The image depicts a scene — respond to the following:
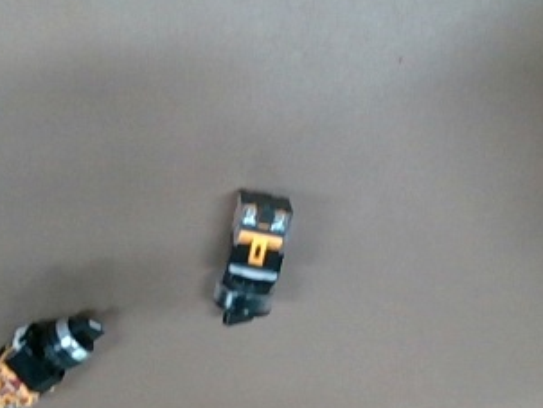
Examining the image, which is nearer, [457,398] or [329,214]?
[329,214]

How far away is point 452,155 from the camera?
0.41m

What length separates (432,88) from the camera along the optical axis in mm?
404

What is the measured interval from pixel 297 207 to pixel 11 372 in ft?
0.64

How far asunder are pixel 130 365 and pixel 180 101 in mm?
165

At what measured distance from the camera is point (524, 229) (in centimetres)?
42.6

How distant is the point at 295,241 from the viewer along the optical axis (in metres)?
0.42

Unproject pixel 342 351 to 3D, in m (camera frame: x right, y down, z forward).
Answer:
(0.045, 0.094, 0.436)

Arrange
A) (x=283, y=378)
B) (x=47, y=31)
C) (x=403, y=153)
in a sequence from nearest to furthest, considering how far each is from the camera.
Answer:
(x=47, y=31) → (x=403, y=153) → (x=283, y=378)

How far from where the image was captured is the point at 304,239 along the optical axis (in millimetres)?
418

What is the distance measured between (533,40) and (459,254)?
5.04 inches

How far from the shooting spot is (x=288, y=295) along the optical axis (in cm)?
42.5

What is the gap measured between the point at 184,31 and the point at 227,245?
12.2 centimetres

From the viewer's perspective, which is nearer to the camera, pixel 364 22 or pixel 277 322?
pixel 364 22

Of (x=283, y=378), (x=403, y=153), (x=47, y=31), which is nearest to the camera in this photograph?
(x=47, y=31)

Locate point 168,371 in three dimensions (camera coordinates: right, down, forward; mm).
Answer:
(-65, 106, 431)

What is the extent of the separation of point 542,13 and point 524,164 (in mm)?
83

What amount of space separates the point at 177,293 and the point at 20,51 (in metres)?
0.16

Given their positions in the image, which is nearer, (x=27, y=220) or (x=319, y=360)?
(x=27, y=220)

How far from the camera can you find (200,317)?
42.4 cm

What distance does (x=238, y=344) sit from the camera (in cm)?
43.0

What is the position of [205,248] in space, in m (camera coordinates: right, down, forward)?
(-0.039, 0.027, 0.415)

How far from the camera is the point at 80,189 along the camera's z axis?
40.3 centimetres
